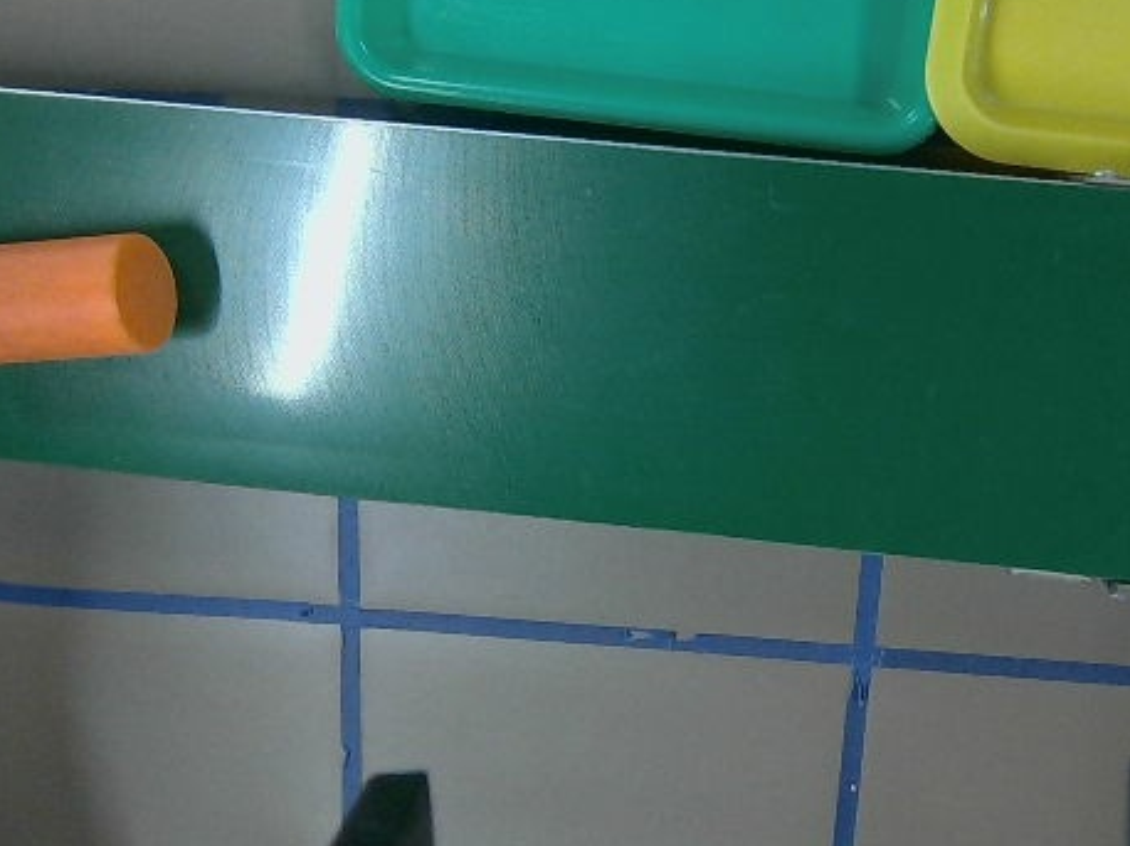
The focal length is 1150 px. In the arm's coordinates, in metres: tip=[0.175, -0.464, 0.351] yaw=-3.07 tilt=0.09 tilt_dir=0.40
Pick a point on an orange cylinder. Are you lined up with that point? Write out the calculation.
Orange cylinder: pixel (72, 297)
Going straight down, the gripper lands at: (781, 424)
Gap right in the picture ≈ -0.261 m
Gap up in the picture ≈ 0.056 m
Picture right, in the arm's axes = (cos(yaw), sin(yaw)) = (cos(-3.07), sin(-3.07)) = (-0.997, -0.072)
Picture up, in the arm's axes = (-sin(yaw), cos(yaw)) = (0.072, -0.997)
Move = gap right · picture right + gap up · picture up = -0.261 · (-0.997, -0.072) + 0.056 · (0.072, -0.997) = (0.264, -0.037) m
Target = tip + move = (0.175, -0.464) + (0.264, -0.037) = (0.439, -0.501) m
Length of the move = √(0.264² + (-0.037)²) = 0.267 m
Lined up (within 0.02 m)? 0.267 ≥ 0.02, so no
